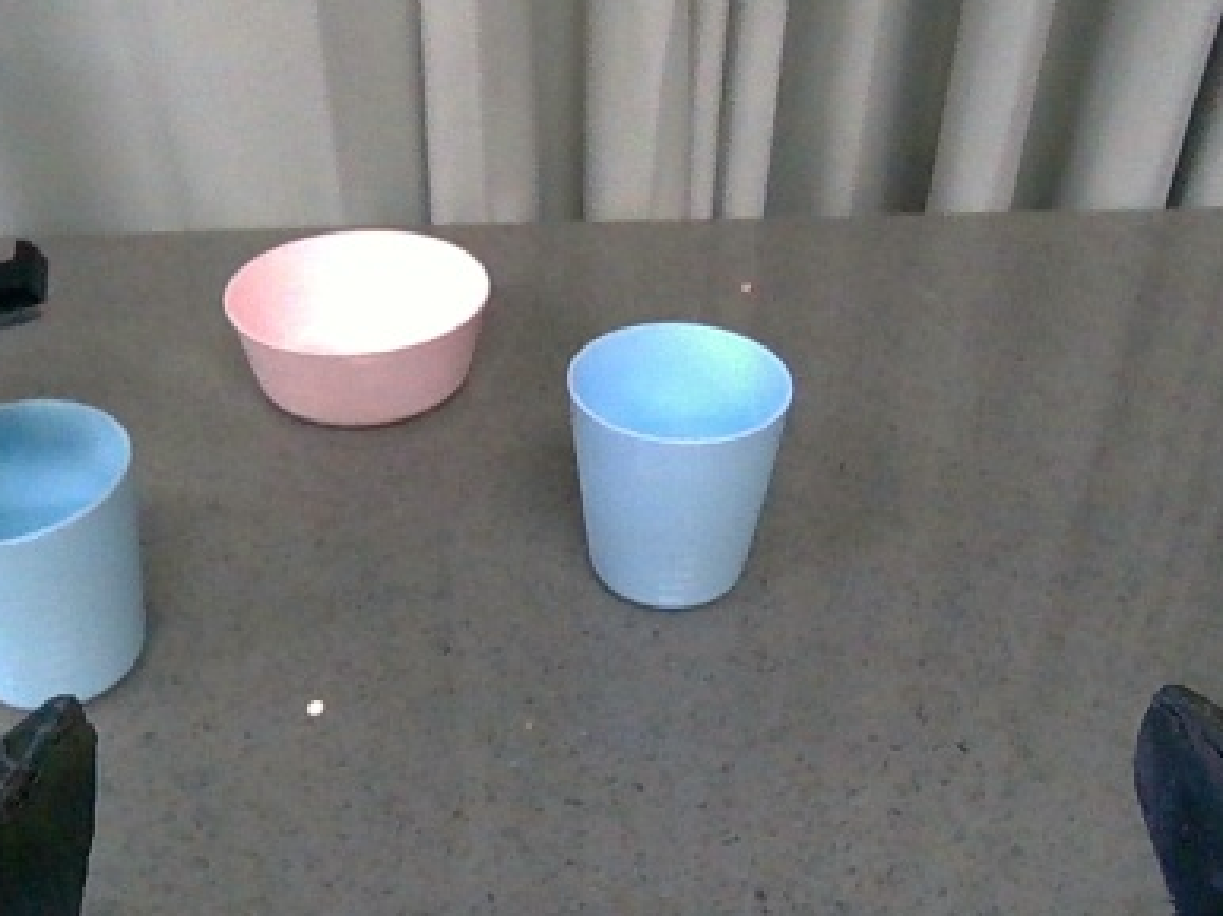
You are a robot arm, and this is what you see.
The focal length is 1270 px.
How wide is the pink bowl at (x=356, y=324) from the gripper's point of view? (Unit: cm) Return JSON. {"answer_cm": 11.1}
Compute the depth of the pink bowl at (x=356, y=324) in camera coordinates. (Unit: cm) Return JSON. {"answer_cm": 62.9}
